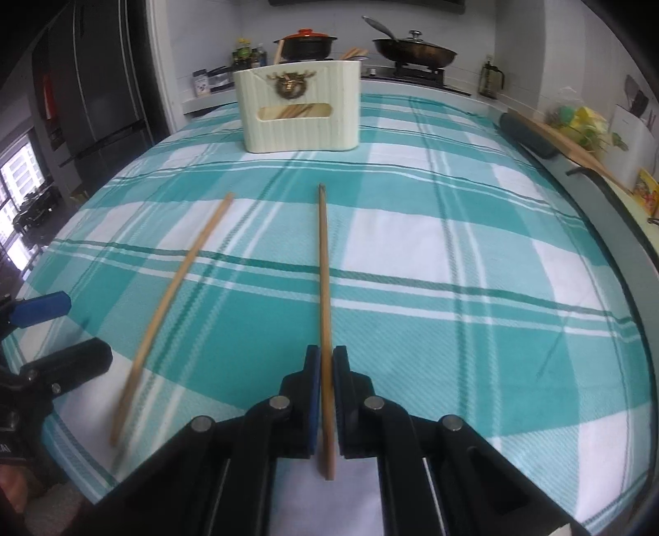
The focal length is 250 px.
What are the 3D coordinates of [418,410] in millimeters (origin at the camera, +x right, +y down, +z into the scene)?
(46, 61, 107)

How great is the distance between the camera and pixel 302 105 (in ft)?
0.82

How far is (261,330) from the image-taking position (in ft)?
0.46

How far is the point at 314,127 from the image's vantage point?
0.896 feet

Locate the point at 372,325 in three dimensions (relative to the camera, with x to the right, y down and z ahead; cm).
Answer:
(2.7, 2.2, 13.9)

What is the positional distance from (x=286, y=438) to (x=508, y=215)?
0.896 feet

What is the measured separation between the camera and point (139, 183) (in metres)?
0.30

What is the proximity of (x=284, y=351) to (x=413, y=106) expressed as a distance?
26.61 inches

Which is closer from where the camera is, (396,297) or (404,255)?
(396,297)

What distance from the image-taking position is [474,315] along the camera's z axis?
0.14 meters

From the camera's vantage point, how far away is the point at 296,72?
21.4cm

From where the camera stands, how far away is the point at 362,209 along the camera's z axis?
21.0cm

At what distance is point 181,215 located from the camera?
0.22m

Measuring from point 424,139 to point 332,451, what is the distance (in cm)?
42.3

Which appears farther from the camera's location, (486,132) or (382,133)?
(486,132)

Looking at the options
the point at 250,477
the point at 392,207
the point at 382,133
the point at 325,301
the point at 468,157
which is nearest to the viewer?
the point at 250,477

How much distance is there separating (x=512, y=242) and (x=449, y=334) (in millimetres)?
126

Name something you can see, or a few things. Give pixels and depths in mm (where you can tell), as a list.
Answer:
- darker chopstick [323, 264]: 167 mm
- dark fridge [95, 83]
